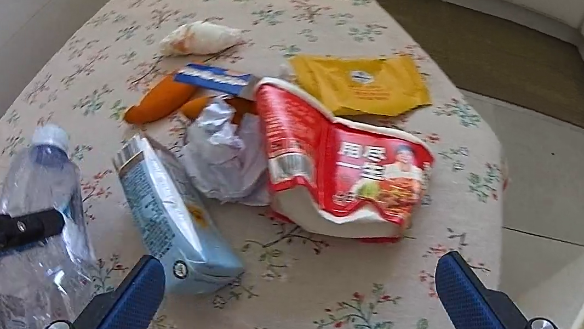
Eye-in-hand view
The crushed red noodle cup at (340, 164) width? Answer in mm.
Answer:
Probably around 106 mm.
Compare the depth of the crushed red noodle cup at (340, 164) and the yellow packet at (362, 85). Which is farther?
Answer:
That's the yellow packet.
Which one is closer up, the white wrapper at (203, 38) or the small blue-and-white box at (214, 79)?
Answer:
The small blue-and-white box sits closer.
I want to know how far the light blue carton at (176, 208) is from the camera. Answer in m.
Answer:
I'd estimate 0.194 m.
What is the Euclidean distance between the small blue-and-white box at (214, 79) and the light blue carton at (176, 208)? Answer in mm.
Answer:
About 95 mm apart.
